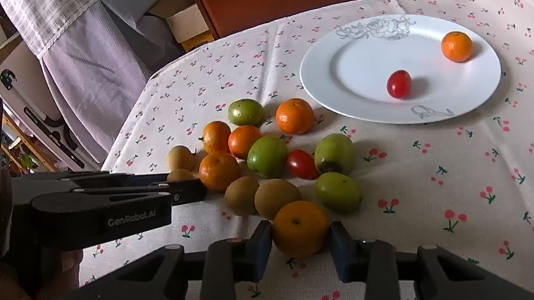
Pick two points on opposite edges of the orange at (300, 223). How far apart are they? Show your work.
True size ≈ 3.1 cm
Endpoints: (299, 200), (302, 258)
Size in the image = √((302 − 299)² + (258 − 200)²) = 58 px
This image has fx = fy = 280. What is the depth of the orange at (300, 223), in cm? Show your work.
Distance from the camera = focal length × true size ÷ size in the image = 280 × 3.1 ÷ 58 = 15.0 cm
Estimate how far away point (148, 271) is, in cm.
7.5
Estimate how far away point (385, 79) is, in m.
0.249
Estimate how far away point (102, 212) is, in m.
0.114
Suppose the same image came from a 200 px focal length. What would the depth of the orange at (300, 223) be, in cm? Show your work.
Distance from the camera = focal length × true size ÷ size in the image = 200 × 3.1 ÷ 58 = 10.7 cm
